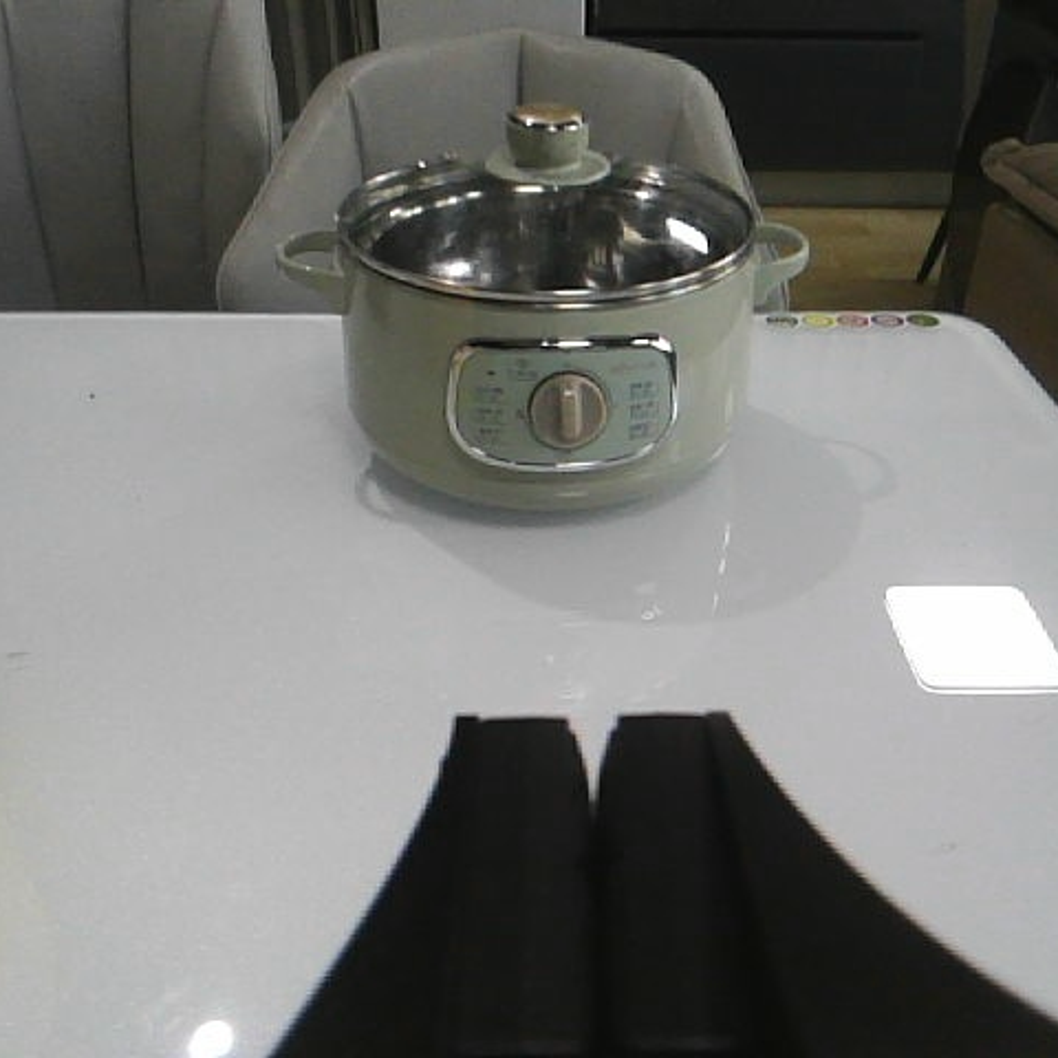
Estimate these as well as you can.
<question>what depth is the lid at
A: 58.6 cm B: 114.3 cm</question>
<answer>A: 58.6 cm</answer>
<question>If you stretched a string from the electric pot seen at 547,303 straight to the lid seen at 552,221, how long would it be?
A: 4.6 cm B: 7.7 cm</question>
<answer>B: 7.7 cm</answer>
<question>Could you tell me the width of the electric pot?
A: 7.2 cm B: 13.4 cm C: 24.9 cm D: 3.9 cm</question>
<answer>C: 24.9 cm</answer>
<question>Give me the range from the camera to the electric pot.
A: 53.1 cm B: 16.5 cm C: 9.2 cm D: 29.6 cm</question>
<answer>A: 53.1 cm</answer>
